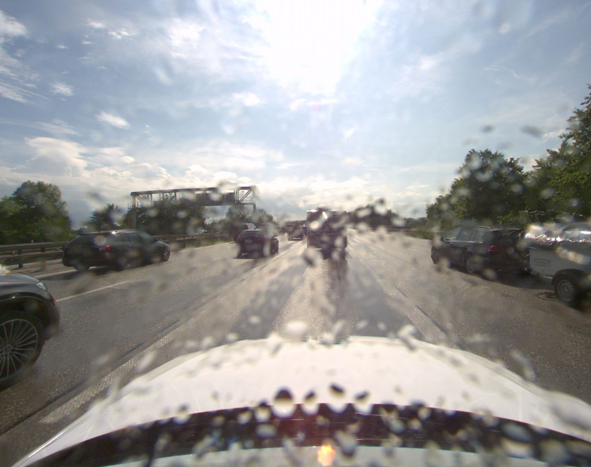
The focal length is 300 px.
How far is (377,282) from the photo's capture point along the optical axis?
761cm

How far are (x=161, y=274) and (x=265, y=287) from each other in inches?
182

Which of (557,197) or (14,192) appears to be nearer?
(557,197)

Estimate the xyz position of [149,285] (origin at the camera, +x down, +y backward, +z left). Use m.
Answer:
(1.35, -8.37, 3.84)

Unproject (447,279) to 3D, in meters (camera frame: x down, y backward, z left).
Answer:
(1.22, -7.70, -4.07)

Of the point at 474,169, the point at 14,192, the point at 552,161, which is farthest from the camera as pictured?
the point at 14,192

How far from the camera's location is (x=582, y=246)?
4.54 m

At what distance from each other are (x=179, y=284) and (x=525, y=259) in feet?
28.0

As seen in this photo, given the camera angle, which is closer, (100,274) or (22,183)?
(100,274)

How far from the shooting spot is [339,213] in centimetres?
1567

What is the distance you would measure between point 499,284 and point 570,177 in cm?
1566

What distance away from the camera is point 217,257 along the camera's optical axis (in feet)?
51.0

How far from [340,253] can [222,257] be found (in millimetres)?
6088

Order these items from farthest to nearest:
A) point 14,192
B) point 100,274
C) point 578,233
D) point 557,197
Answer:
point 14,192 > point 557,197 > point 100,274 > point 578,233

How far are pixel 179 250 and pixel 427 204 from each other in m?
41.2

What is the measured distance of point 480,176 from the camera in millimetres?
26834

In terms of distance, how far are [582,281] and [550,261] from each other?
100 centimetres

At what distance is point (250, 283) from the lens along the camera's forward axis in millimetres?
8317

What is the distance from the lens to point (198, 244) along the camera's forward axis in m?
25.5

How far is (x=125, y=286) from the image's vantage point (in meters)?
8.37

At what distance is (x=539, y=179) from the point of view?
21.2 m

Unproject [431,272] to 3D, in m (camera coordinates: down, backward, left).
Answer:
(1.17, -8.79, -4.18)

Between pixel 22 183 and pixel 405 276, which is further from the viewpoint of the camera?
pixel 22 183
